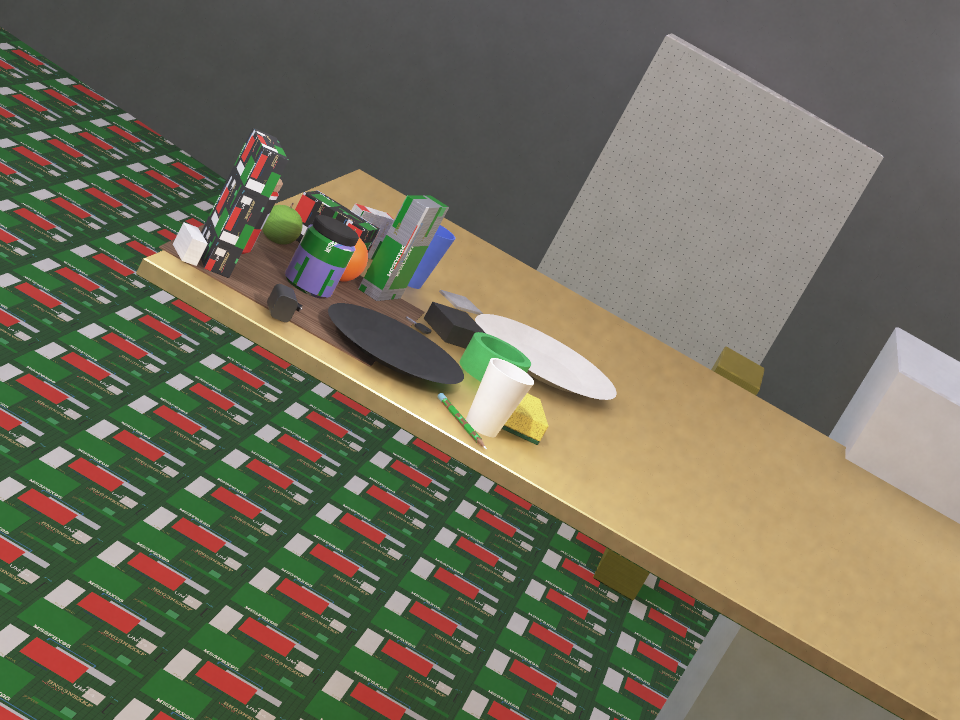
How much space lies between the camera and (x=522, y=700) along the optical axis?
420.4cm

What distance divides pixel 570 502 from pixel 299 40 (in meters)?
4.25

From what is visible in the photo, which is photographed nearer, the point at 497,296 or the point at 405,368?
the point at 405,368

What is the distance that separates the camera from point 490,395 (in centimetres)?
273.2

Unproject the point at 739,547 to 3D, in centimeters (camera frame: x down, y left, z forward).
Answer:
(27.4, -37.9, 287.0)

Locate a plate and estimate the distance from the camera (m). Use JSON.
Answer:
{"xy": [395, 344], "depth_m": 2.907}

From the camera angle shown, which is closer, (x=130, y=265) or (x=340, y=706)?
(x=340, y=706)

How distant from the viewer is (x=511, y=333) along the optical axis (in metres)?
3.27

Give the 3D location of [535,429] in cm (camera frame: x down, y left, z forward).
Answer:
(10.0, -8.0, 282.1)

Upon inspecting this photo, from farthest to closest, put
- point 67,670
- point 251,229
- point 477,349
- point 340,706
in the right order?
point 340,706
point 67,670
point 477,349
point 251,229

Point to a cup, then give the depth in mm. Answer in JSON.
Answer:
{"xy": [498, 396], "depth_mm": 2728}

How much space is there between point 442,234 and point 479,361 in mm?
390

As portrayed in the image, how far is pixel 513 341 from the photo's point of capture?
3258 mm

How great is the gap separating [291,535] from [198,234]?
1.69m

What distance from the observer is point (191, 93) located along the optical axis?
269.81 inches

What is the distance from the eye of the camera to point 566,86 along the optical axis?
247.01 inches

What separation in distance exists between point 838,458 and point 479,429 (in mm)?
1140

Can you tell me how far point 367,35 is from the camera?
258.15 inches

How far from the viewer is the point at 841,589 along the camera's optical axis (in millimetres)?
2933
